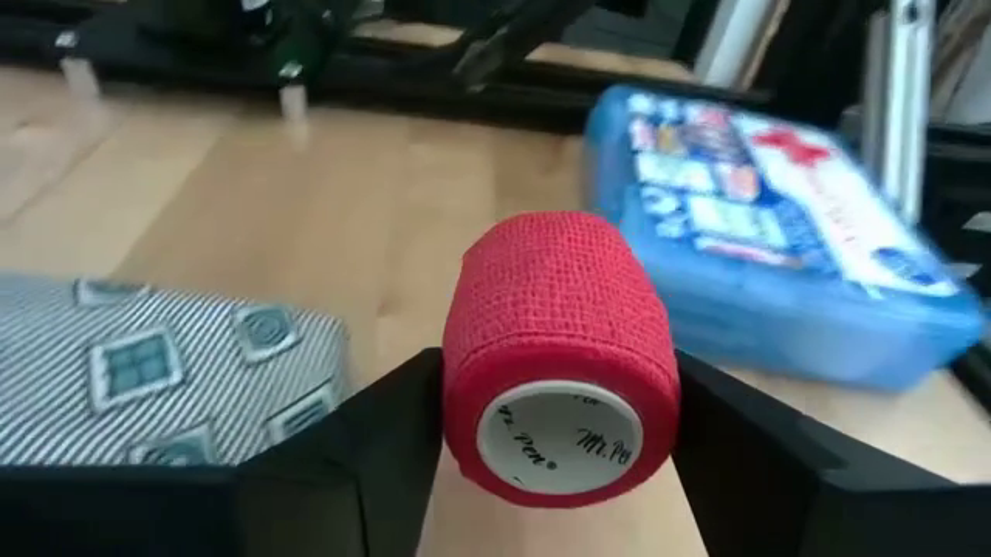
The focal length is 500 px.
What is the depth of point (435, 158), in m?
0.28
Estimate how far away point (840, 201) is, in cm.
21.9
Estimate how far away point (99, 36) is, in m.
0.27
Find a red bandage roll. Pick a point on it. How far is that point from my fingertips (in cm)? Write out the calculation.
Where the fingertips would meet: at (546, 371), depth: about 11.0 cm
Red bandage roll: at (561, 356), depth: about 7.9 cm
Forward = object depth - fingertip depth = 7.9 - 11.0 = -3.1 cm
Right of the fingertips: about 0.0 cm
Down from the fingertips: about -0.8 cm
Total distance = sqrt(forward^2 + right^2 + down^2) = sqrt((-3.1)^2 + 0.0^2 + (-0.8)^2) = 3.2 cm
